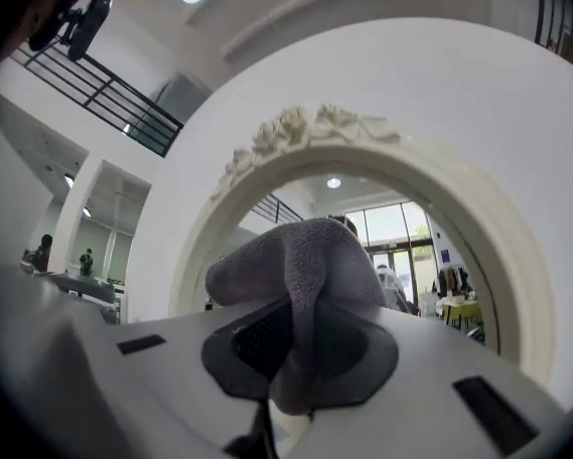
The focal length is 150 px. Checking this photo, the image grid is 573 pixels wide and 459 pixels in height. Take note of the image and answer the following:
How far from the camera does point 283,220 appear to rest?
4318 millimetres

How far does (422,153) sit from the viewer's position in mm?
97

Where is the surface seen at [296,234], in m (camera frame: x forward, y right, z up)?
(0.101, 0.007, -0.003)

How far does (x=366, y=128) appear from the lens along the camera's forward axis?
13.4cm

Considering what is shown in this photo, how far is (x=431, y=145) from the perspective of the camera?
0.093 metres

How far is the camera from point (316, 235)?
0.323ft

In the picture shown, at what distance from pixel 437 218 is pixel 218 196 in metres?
0.316

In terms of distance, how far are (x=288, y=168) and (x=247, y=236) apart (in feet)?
11.355

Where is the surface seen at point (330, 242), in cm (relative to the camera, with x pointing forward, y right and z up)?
(9.7, 2.9, -0.8)

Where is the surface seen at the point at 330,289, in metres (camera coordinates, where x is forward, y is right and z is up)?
(0.096, 0.029, -0.041)

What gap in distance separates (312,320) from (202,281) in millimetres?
280

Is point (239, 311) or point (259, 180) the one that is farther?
point (259, 180)

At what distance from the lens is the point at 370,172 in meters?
0.162

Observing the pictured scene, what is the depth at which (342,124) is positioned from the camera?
0.148 m

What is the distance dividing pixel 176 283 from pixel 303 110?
14.75 inches

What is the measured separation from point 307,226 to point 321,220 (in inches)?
0.41

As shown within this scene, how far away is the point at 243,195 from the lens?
26.5 centimetres

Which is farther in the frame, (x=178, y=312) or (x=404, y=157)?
(x=178, y=312)

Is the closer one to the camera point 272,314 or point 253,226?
point 272,314

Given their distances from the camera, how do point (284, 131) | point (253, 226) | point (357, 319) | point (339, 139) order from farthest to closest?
point (253, 226), point (284, 131), point (339, 139), point (357, 319)

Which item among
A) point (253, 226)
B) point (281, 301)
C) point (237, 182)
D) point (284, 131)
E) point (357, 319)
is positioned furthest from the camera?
point (253, 226)

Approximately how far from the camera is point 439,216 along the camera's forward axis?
0.105 m

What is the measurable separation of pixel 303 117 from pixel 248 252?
18.7 cm
